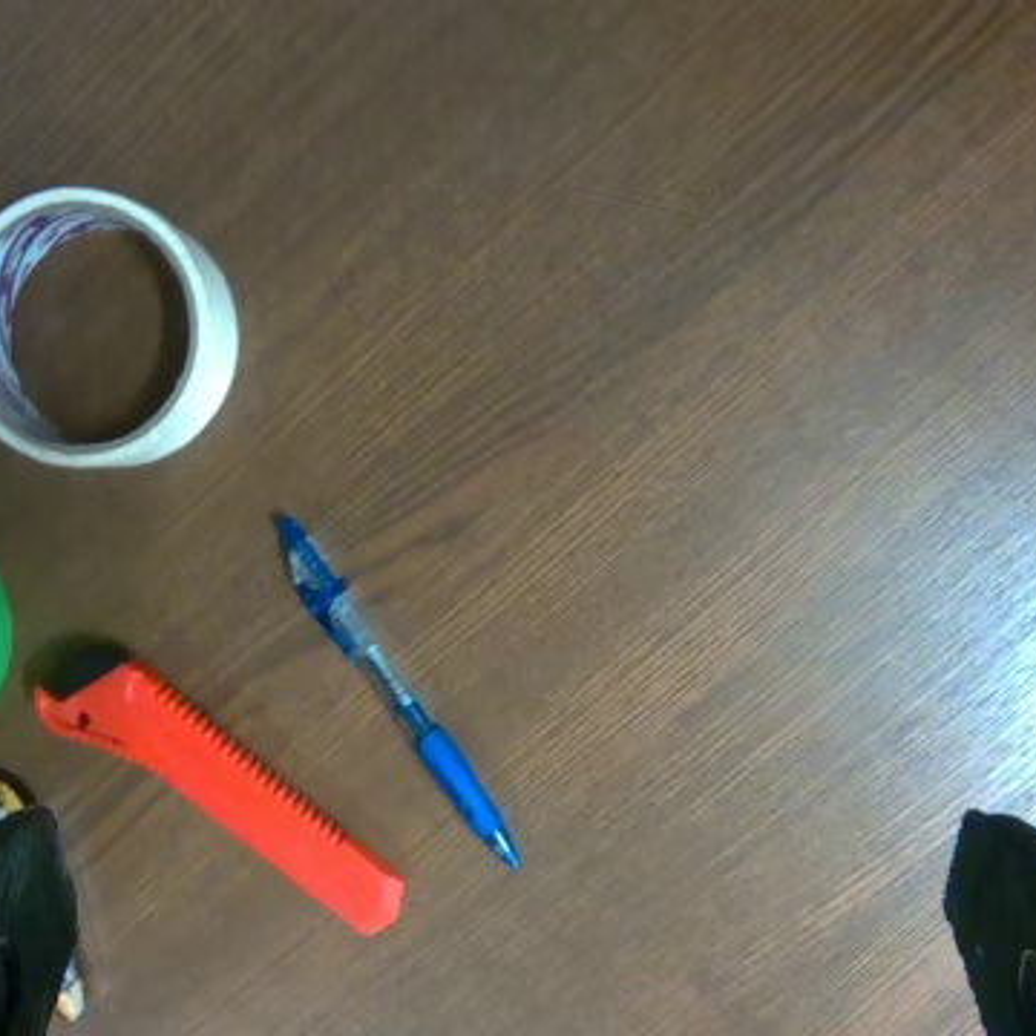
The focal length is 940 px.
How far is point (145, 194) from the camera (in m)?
0.324
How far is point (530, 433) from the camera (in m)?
0.319
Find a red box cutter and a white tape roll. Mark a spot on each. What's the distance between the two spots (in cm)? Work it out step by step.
Red box cutter: at (107, 703), depth ≈ 31.9 cm
White tape roll: at (61, 214), depth ≈ 30.9 cm
Difference in the image plane ≈ 16.5 cm
Depth difference = 31.9 - 30.9 = 1.0 cm
Distance = √(difference in the image plane² + depth difference²) = √(16.5² + 1.0²) = 16.5 cm
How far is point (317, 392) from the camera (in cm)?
32.3
